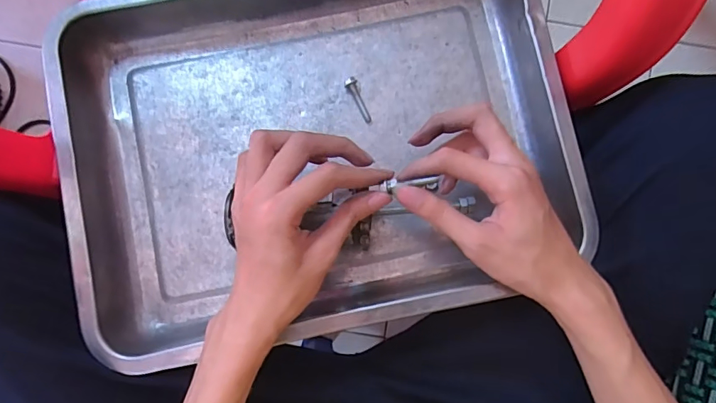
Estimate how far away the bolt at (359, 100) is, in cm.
39.7
